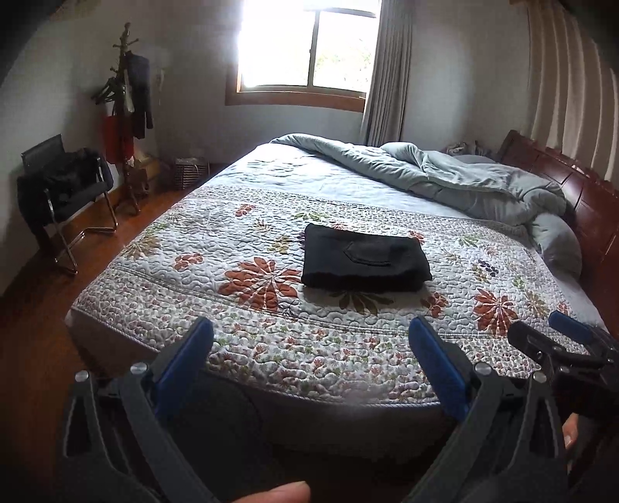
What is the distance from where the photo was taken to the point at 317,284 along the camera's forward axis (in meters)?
0.507

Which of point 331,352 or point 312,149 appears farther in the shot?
point 312,149

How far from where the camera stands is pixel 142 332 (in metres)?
0.350

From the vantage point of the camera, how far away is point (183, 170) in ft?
6.551

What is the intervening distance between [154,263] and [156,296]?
112mm

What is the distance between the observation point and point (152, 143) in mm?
2062

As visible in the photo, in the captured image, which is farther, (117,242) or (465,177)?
(117,242)

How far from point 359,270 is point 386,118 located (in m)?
1.855

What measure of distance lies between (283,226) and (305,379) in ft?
1.543

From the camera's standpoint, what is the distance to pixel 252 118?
202.2 cm

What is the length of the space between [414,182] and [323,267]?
0.902 metres

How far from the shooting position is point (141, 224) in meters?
1.526

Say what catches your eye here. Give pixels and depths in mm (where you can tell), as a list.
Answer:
- curtain [387,70]: 1516 mm
- bed [348,422]: 315 mm
- bright window [306,50]
- dark wooden headboard [580,194]
- coat stand [121,71]
- rumpled grey duvet [464,174]: 1010 mm

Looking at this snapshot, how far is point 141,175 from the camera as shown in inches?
68.97

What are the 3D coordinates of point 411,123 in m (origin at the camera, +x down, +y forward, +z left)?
(-1.213, 1.824, -0.930)

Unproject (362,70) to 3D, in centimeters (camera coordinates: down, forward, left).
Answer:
(-176.7, 175.0, -49.7)

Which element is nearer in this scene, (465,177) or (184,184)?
(465,177)

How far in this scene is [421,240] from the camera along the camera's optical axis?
0.746m
